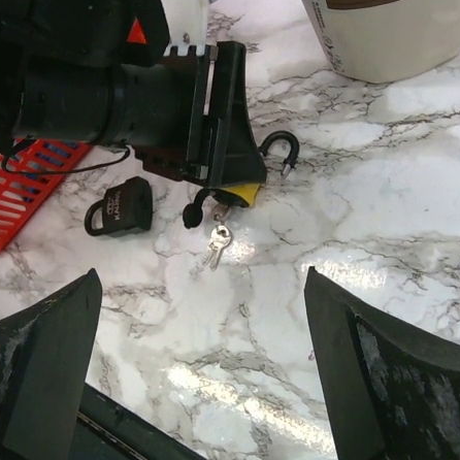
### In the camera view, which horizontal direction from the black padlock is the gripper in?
right

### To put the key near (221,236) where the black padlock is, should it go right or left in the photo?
left

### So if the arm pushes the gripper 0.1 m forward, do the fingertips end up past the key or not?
nope

